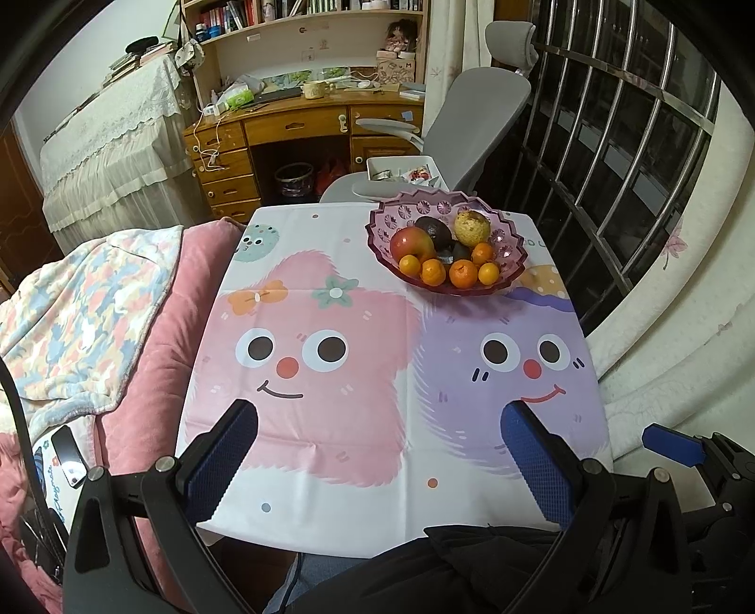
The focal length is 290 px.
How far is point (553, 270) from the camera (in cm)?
50.7
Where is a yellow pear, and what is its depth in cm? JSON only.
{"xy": [471, 227], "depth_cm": 46.0}
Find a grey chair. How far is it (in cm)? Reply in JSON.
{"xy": [477, 118], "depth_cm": 60.4}
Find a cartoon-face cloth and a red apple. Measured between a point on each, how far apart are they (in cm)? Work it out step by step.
Cartoon-face cloth: pixel (331, 340), depth ~ 42.4 cm
Red apple: pixel (409, 243), depth ~ 41.9 cm
Offset across the image ~ 18.4 cm
Depth offset = 42.4 - 41.9 = 0.5 cm
Total distance = sqrt(offset across the image**2 + depth offset**2) = sqrt(18.4**2 + 0.5**2) = 18.4 cm
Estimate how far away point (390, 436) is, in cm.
34.8
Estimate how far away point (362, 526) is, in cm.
28.4
